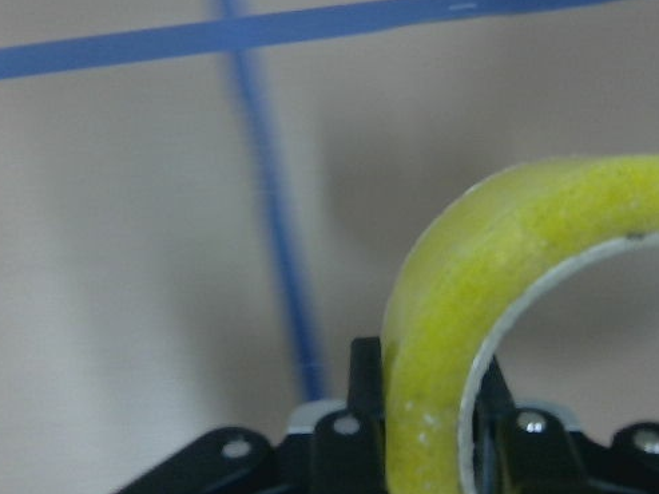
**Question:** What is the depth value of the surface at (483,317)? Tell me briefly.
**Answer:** The surface at (483,317) is at a depth of 121 millimeters.

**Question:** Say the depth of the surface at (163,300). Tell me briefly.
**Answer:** Relative to the camera, the surface at (163,300) sits at a depth of 219 millimeters.

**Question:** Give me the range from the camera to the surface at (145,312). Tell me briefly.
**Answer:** The z-distance from the camera to the surface at (145,312) is 221 millimeters.

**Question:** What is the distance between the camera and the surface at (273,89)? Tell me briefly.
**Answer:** The camera is separated from the surface at (273,89) by 200 millimeters.

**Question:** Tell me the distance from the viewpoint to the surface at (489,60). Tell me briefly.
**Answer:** The surface at (489,60) sits 195 millimeters from the camera.

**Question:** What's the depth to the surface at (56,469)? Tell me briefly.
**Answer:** The surface at (56,469) has a depth from the camera of 236 millimeters.

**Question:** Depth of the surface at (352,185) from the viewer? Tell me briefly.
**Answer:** From the lens, the surface at (352,185) is about 207 millimeters away.

